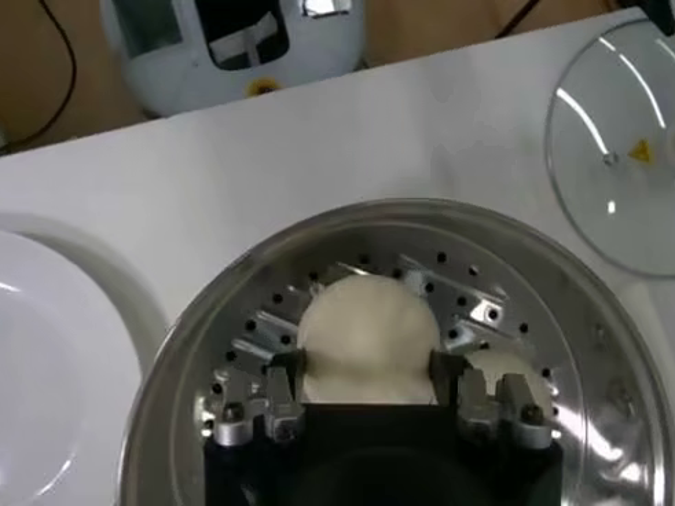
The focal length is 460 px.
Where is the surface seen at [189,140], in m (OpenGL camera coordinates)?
(-0.144, 0.108, -0.444)

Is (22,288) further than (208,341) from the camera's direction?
Yes

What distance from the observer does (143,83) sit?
964 mm

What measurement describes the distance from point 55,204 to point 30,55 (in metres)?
1.019

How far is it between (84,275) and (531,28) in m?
1.300

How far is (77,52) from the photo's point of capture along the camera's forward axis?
3.883 ft

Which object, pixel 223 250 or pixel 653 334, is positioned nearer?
pixel 223 250

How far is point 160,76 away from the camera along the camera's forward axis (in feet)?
3.133

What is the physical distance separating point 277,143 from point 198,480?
0.303 m

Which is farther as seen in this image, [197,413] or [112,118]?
[112,118]

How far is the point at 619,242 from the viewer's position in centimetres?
49.2

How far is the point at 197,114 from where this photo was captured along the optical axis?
446 millimetres

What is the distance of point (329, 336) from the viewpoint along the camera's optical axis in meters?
0.233

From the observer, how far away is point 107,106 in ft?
3.859

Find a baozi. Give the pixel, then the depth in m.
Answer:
(364, 340), 0.229 m

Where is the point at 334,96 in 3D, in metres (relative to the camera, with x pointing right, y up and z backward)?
(-0.003, 0.158, -0.463)

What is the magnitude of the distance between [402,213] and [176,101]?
0.855 meters

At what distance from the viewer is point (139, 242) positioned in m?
0.434
